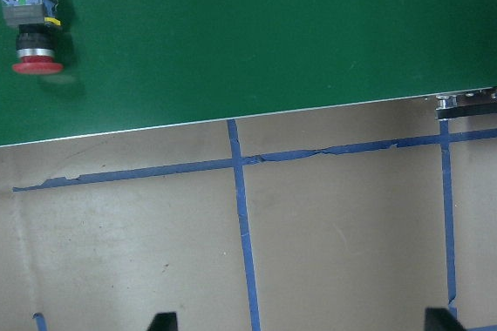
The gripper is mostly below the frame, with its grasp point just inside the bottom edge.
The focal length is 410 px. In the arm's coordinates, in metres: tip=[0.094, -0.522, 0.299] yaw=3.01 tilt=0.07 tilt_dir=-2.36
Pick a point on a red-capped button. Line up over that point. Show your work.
Red-capped button: pixel (33, 65)
Going straight down, the gripper lands at: (269, 207)
Gap right in the image ≈ -0.206 m
Gap up in the image ≈ 0.143 m
Image right, in the arm's axes = (cos(yaw), sin(yaw)) = (cos(3.01), sin(3.01)) = (-0.991, 0.131)
Image up, in the arm's axes = (-sin(yaw), cos(yaw)) = (-0.131, -0.991)
Move = gap right × image right + gap up × image up = -0.206 × (-0.991, 0.131) + 0.143 × (-0.131, -0.991) = (0.185, -0.169) m
New position = tip + move = (0.094, -0.522) + (0.185, -0.169) = (0.279, -0.691) m
Length of the move = √(0.185² + (-0.169)²) = 0.251 m
Lined up already (within 0.02 m)? 0.251 ≥ 0.02, so no
